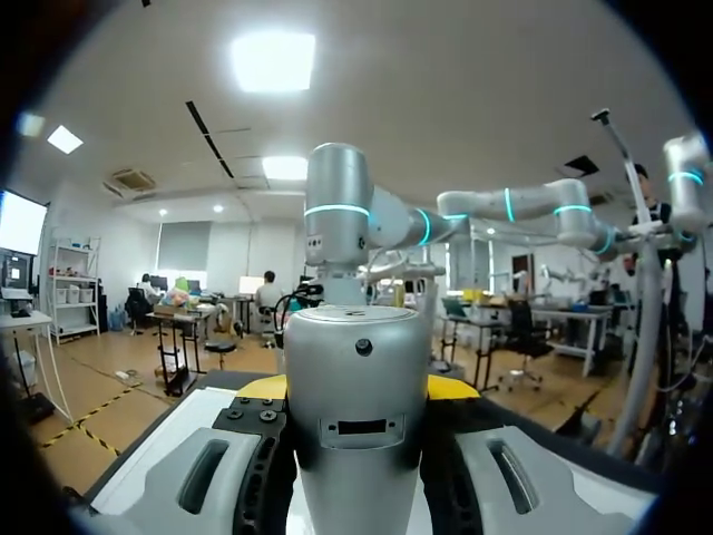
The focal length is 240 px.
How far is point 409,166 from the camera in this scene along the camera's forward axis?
2.929 metres

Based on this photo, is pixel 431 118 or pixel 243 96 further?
pixel 431 118

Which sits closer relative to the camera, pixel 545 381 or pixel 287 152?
pixel 545 381

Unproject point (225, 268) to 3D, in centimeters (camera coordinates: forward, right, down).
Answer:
(430.4, -281.9, -16.1)

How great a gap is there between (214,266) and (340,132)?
3738 mm

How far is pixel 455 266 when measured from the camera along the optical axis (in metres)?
4.916

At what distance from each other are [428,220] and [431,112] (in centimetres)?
192.5

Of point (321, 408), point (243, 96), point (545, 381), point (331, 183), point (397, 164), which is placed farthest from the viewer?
point (397, 164)

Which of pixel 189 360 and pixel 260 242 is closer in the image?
pixel 189 360

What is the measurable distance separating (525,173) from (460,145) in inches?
48.80

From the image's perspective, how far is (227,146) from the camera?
2.193 meters

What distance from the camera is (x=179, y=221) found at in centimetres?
398.0

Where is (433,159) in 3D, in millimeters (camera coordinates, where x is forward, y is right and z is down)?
(2701, 932, -1504)

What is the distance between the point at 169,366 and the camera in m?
1.721

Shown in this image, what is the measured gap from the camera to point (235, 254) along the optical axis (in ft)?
14.384

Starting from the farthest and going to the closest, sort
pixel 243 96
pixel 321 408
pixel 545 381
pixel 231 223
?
pixel 231 223
pixel 545 381
pixel 243 96
pixel 321 408

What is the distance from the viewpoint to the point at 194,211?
3777 mm

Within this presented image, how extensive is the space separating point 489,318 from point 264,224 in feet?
14.563

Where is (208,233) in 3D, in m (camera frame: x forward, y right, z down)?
(4.206, -3.255, -0.901)

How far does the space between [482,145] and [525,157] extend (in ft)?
2.194

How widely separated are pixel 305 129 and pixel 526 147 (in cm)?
255.3

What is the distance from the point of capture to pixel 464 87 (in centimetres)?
137.3

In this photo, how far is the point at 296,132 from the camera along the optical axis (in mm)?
2146
